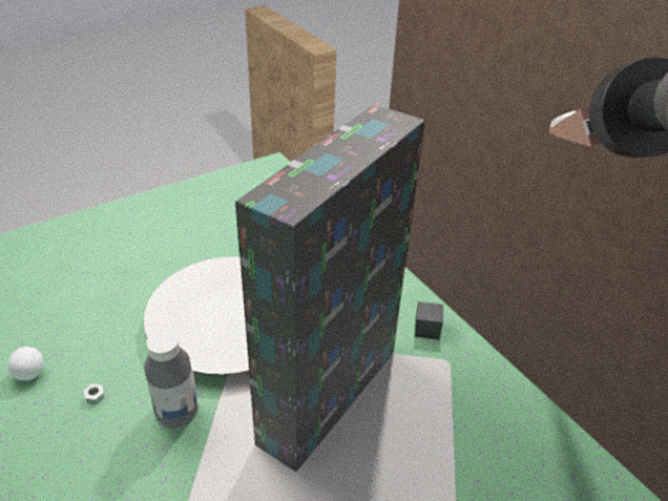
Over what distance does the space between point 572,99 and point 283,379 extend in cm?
56.9

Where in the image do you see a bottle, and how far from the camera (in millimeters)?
[170,380], 616 millimeters

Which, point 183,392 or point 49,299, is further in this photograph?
point 49,299

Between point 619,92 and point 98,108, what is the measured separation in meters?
2.486

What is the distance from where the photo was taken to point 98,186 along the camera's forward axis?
2.185m

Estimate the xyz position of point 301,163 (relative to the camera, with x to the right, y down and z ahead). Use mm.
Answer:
(-25, -69, 499)

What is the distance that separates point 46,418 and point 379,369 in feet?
1.211

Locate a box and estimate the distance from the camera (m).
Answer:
[326, 276], 0.510 m

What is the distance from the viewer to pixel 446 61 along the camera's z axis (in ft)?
3.405

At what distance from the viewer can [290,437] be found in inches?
23.39

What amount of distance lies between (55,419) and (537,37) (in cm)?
77.1

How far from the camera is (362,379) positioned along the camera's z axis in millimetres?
692

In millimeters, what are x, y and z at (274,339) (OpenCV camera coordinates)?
(-49, 74, 522)

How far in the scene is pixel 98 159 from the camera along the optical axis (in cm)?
232.6

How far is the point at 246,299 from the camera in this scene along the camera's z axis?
51.5 cm

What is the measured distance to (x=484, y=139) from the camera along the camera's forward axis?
1022mm

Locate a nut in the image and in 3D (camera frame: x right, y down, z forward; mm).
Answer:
(96,397), at (-259, 160, 677)

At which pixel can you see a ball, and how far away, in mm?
(25,363), 682 mm

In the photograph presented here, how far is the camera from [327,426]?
0.651 m
